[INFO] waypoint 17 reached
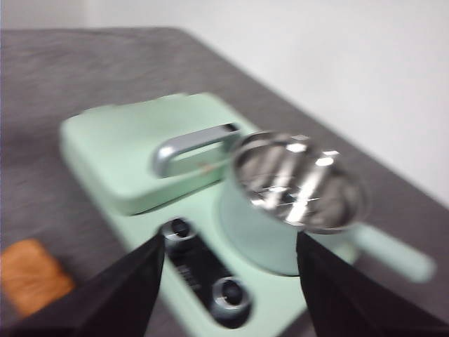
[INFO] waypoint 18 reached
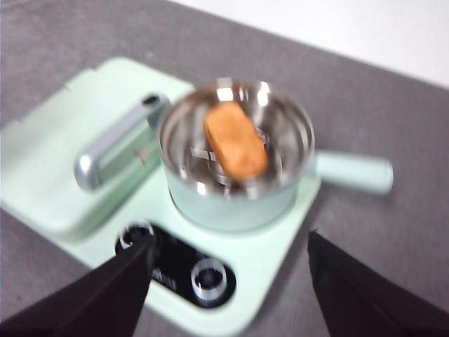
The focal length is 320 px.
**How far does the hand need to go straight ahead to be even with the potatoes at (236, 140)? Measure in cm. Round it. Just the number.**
20

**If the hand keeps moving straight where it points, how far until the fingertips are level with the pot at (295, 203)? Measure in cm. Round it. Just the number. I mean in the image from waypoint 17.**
26

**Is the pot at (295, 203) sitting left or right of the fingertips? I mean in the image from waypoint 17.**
right

